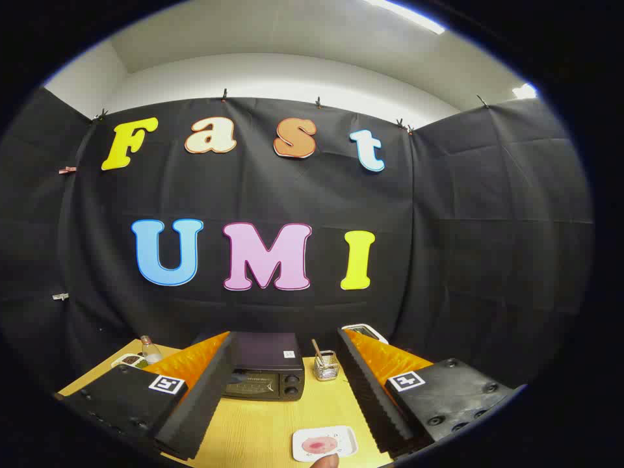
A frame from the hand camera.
Is the surface at (235, 178) farther from the camera than the surface at (340, 94), or is it the other way around?
the surface at (340, 94)

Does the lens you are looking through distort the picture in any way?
Yes, it is a fisheye-style view with curved lines and dark, rounded borders.

Camera-wise, the closed toaster oven near (265, 374) or the surface at (233, 129), which is closer?
the closed toaster oven near (265, 374)

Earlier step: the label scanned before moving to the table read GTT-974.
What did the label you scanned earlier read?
It read GTT-974.

Which is nearer to the camera, would you say: the surface at (378, 305) or the surface at (259, 322)?
the surface at (259, 322)

From this vantage point, how far off is the surface at (235, 193)?
81.0 cm

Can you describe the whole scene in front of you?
A wooden table holds a dark oven-like appliance, a small container with utensils in it, and a white tray with something pinkish on it. Behind it hangs a black curtain with colourful letters spelling 'Fast UMI'. Two gripper jaws with orange parts and black-and-white markers reach in from the bottom of the view.

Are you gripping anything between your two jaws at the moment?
No, your jaws are open with nothing held between them.

